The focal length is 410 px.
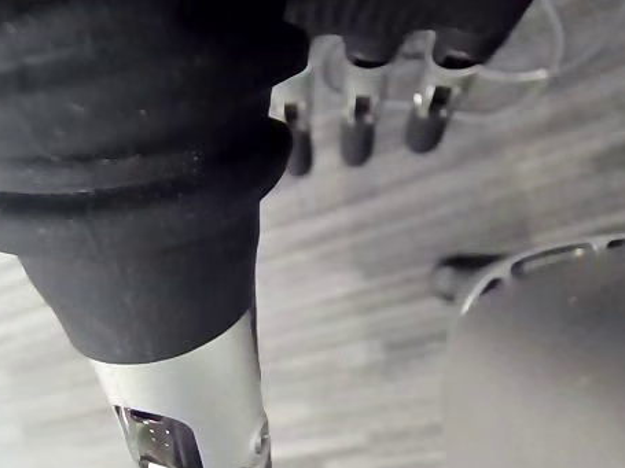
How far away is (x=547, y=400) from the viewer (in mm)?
128

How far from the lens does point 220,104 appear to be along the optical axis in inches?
2.02

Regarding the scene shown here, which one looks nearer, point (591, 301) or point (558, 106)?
point (591, 301)

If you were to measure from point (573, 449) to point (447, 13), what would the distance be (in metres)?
0.12

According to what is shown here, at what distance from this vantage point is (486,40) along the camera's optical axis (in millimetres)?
83

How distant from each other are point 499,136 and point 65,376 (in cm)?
81.5

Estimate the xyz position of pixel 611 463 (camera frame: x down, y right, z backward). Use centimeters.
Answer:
(5.7, 7.4, -10.5)

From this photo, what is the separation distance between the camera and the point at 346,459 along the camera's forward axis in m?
0.58

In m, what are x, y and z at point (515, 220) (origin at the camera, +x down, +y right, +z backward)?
(-0.018, 0.256, -0.521)

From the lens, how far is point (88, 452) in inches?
29.45

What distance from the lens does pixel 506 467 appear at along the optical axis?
0.411ft

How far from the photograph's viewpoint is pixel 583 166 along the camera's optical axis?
493 mm

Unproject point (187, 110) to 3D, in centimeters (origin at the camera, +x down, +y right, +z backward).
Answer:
(-1.5, -1.5, -4.9)

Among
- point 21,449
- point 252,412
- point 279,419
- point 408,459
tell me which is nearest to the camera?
point 252,412

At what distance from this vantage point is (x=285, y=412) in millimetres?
621

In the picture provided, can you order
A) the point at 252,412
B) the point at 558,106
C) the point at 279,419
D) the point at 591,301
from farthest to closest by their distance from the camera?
the point at 279,419 > the point at 558,106 > the point at 591,301 > the point at 252,412

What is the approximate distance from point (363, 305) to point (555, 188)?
286 mm

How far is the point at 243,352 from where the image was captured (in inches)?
2.85

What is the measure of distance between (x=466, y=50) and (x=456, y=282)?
0.48 m

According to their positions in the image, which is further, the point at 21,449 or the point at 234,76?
the point at 21,449

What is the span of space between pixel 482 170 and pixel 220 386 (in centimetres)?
53.6

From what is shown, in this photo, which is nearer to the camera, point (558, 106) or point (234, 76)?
point (234, 76)
